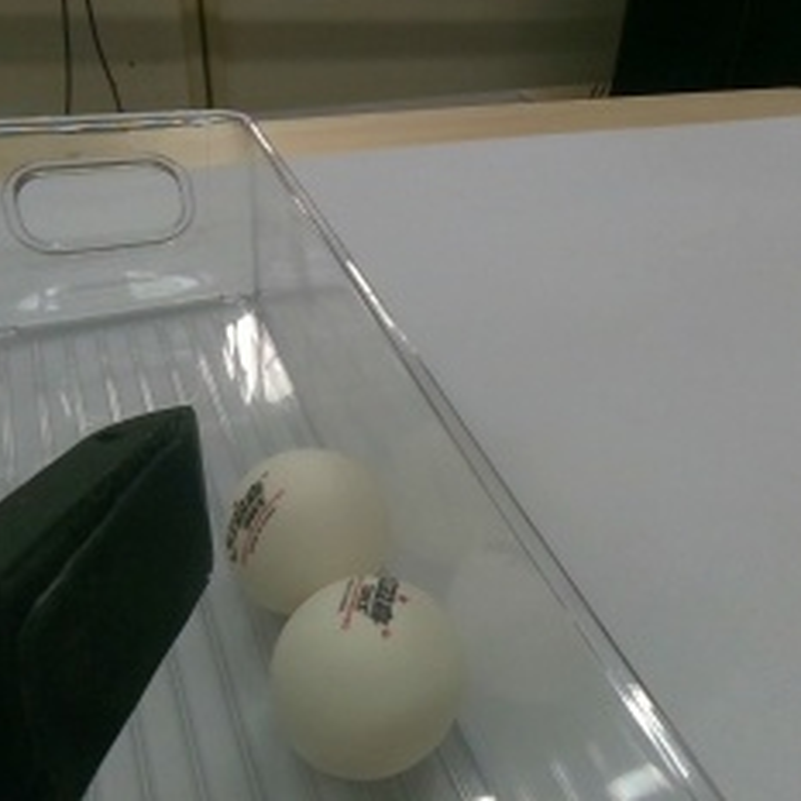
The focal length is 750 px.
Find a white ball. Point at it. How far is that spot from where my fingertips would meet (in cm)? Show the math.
Where the fingertips would meet: at (538, 438), depth ~ 11.4 cm
White ball: at (366, 654), depth ~ 14.1 cm
Ahead = object depth - fingertip depth = 14.1 - 11.4 = 2.7 cm
Right of the fingertips ~ -3.0 cm
Down from the fingertips ~ 4.3 cm
Total distance = sqrt(ahead**2 + right**2 + down**2) = sqrt(2.7**2 + (-3.0)**2 + 4.3**2) = 5.9 cm
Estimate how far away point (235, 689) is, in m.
0.177
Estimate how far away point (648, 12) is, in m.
1.378
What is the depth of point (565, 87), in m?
1.780
